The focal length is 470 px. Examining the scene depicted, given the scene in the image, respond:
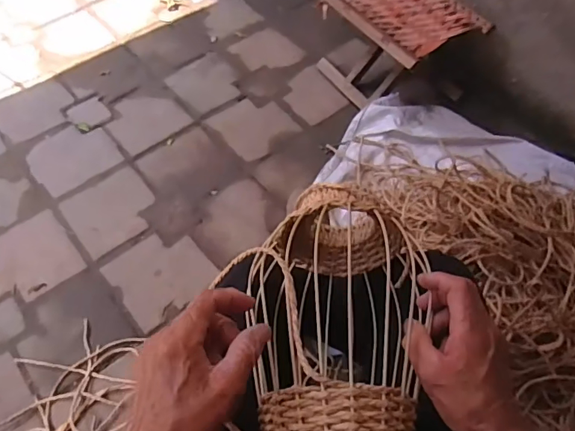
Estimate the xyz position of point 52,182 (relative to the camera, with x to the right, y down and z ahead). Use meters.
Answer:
(-0.563, -0.076, 1.154)

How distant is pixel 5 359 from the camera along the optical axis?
896mm

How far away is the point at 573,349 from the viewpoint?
30.34 inches

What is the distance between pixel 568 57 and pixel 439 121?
30.7cm

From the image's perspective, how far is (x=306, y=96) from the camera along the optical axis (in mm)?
1320

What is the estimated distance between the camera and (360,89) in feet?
4.316

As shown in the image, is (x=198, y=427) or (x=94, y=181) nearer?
(x=198, y=427)

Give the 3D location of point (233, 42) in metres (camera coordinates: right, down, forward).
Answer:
(-0.157, -0.510, 1.434)

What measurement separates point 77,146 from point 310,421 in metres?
1.082

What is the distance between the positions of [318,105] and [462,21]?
40.1 cm

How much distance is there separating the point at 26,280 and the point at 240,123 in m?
0.621

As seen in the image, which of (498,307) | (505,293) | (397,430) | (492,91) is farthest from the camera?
(492,91)

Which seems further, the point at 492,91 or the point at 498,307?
the point at 492,91

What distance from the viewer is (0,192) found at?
1129 millimetres

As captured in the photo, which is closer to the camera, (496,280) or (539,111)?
(496,280)

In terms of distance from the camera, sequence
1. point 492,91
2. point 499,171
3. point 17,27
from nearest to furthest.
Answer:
point 499,171
point 492,91
point 17,27

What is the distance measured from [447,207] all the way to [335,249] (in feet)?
1.609

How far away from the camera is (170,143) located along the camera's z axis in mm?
1210

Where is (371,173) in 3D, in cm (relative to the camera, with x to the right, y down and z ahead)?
(20.0, -9.7, 112.5)

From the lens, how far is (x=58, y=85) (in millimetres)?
1330

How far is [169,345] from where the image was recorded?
0.305m

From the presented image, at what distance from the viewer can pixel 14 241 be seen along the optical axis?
104.2 cm

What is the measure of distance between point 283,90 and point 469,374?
110.1cm
